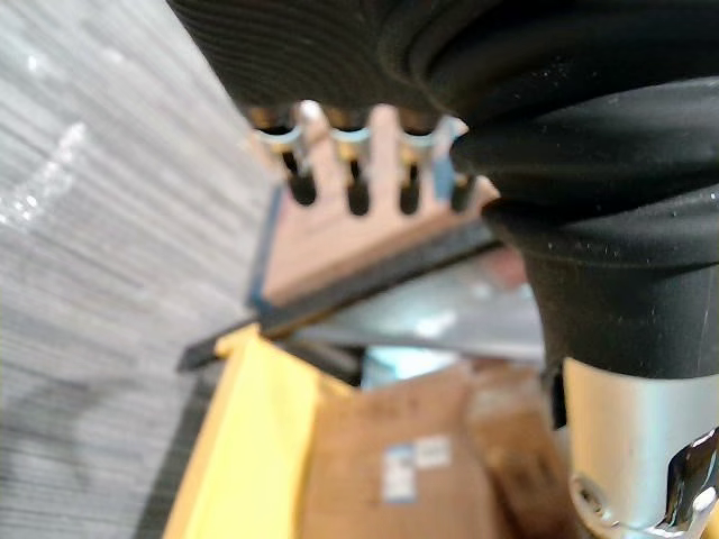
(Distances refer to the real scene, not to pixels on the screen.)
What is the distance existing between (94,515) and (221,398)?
22.8cm

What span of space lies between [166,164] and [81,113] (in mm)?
156

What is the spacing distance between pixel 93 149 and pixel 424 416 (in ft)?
2.441

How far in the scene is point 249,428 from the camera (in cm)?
47.6

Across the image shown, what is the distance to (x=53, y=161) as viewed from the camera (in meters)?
0.575

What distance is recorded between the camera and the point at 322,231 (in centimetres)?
72.1

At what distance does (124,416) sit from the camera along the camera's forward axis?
53.0 cm

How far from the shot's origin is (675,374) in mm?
73

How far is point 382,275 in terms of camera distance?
0.430 m

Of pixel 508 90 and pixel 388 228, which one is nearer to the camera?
pixel 508 90

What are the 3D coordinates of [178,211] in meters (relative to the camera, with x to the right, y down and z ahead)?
(-0.407, -0.144, 0.720)

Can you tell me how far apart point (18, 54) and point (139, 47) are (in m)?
0.262

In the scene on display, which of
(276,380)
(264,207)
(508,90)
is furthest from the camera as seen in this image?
(264,207)

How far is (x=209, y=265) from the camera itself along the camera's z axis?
73.4 cm

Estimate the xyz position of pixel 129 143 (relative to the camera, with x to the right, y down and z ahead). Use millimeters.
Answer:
(-487, -276, 689)

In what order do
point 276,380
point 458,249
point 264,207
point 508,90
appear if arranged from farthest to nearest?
1. point 264,207
2. point 276,380
3. point 458,249
4. point 508,90

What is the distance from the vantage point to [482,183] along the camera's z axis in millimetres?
245

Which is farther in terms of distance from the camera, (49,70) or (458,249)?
(49,70)

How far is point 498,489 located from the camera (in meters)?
0.376

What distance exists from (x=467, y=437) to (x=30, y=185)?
75.4cm

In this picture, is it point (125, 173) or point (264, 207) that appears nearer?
point (125, 173)

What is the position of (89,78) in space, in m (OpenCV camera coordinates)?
(-0.553, -0.396, 0.664)

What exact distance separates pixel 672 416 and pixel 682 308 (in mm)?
29
